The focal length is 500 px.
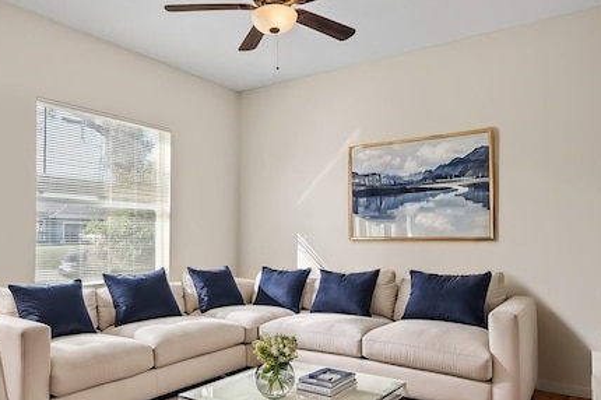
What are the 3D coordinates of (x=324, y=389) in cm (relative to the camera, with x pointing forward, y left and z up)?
(244, -12, -95)

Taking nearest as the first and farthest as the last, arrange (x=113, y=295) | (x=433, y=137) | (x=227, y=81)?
(x=113, y=295), (x=433, y=137), (x=227, y=81)

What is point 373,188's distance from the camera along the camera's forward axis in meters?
4.65

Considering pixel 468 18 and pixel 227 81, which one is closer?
pixel 468 18

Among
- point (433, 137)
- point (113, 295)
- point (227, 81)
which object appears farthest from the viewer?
point (227, 81)

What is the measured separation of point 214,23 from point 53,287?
226 centimetres

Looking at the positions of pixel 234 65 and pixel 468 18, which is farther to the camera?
pixel 234 65

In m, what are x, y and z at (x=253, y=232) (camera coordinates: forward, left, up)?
(5.43, 0.52, -0.37)

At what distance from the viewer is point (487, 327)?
3.58 meters

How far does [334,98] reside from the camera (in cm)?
496

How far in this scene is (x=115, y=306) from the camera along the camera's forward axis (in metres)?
3.67

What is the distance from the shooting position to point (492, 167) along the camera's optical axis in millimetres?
4096

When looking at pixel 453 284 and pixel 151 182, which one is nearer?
pixel 453 284

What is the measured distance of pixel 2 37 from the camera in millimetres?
3476

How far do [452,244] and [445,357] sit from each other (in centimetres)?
128

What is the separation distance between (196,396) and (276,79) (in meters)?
3.59

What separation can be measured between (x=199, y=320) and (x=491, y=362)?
2.03 metres

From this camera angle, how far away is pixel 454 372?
3.15 meters

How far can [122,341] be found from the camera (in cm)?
305

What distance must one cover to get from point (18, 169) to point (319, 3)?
2.48m

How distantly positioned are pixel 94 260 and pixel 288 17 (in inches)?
102

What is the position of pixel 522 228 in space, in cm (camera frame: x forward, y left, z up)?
(397, -171, -23)

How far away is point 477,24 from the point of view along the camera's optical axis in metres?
4.01
